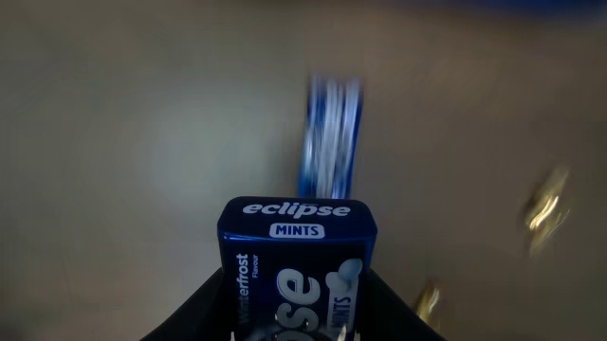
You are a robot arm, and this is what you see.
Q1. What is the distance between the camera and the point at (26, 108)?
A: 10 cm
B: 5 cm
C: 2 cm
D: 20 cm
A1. D: 20 cm

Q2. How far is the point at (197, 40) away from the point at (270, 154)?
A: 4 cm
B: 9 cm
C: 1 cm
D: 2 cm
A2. B: 9 cm

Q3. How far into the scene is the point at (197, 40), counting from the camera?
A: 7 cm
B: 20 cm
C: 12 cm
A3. B: 20 cm

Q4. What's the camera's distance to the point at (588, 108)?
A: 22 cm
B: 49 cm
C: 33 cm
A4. A: 22 cm

